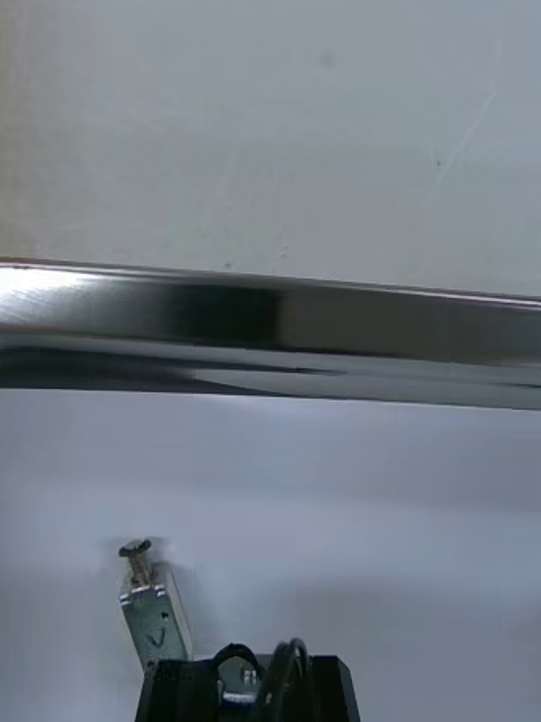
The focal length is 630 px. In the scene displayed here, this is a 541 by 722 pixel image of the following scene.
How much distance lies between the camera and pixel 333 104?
5.15 inches

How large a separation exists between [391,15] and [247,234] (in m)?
0.053

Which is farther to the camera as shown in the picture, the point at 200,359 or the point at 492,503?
the point at 492,503

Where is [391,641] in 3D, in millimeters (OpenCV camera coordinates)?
(28, 65, 144)

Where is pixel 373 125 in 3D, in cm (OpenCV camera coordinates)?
(2.1, -4.9, 13.2)

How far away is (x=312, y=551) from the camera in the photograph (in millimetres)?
140

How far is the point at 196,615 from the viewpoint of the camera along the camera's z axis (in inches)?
5.48

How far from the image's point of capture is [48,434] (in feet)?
0.429

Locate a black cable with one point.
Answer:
(272,661)

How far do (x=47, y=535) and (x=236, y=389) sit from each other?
52mm

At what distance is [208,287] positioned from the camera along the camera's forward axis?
103 mm

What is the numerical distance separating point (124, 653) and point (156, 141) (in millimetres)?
112

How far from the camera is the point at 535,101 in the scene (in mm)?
134

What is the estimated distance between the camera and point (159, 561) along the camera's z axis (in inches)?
5.38

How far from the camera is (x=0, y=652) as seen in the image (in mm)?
136

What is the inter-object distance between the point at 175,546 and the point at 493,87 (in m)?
0.119
